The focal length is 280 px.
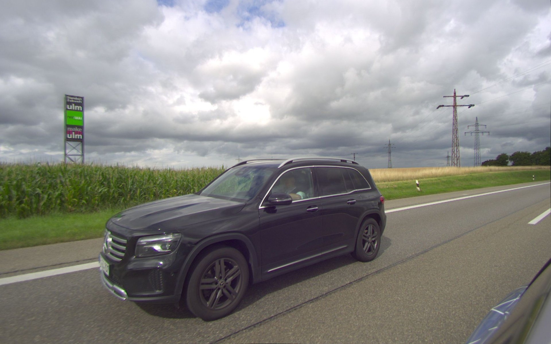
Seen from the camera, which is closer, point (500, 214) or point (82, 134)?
point (500, 214)

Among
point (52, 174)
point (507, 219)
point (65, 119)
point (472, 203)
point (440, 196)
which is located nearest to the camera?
point (507, 219)

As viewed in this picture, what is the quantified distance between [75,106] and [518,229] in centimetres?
8905

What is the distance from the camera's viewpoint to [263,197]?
5.32 metres

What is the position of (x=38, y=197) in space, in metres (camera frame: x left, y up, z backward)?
(7.83, -0.93, -9.58)

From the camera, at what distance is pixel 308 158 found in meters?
5.69

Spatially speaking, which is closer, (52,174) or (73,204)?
(73,204)

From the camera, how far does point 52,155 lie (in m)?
10.3

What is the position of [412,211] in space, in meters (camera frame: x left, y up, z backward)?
(-5.01, -1.47, -10.17)

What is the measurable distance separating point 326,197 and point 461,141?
5882 cm

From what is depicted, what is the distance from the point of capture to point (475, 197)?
15.5 m

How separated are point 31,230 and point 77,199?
13.3 feet

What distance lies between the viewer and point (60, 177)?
1057cm

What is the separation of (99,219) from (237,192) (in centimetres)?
598

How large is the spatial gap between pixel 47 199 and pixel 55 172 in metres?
1.70

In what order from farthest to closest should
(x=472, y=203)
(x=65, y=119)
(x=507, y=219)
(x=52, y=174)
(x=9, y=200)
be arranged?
(x=65, y=119)
(x=472, y=203)
(x=52, y=174)
(x=9, y=200)
(x=507, y=219)

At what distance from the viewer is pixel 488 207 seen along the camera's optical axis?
11.5m

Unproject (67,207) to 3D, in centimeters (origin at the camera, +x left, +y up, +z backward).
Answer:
(711, -129, -991)

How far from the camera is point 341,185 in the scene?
4.40m

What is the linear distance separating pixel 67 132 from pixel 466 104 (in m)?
90.0

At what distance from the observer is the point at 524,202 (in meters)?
13.2

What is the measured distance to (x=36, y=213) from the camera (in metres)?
9.06
